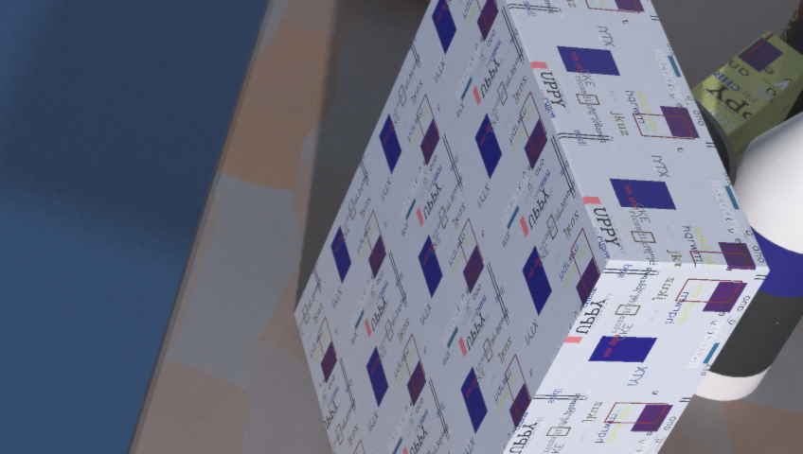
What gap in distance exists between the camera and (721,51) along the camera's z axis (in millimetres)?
1226

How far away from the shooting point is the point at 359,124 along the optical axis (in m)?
1.104

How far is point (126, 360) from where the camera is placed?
1.866m

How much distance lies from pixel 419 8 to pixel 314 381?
25.0cm

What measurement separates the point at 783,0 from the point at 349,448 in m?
0.431

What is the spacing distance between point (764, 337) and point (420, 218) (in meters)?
0.197

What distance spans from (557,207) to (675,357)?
62 mm

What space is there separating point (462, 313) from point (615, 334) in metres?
0.082

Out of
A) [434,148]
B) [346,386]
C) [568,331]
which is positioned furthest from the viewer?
[346,386]

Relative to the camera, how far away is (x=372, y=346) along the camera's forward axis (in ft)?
3.067

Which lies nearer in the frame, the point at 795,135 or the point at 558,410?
the point at 558,410

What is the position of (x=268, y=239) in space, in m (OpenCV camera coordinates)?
(-0.054, 0.005, 1.037)

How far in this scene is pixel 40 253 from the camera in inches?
75.31

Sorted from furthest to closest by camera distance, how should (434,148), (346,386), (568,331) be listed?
(346,386), (434,148), (568,331)

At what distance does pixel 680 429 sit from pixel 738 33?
27.5 centimetres

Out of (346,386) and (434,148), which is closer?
(434,148)

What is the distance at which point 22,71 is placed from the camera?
2045 mm

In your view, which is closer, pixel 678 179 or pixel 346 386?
pixel 678 179

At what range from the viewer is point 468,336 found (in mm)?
858

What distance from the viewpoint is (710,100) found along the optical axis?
1.083 meters

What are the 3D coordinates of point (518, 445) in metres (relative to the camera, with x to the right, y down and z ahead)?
(0.038, 0.071, 0.828)

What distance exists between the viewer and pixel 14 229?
1921 mm

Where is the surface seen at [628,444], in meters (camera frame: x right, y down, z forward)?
(0.075, 0.072, 0.842)
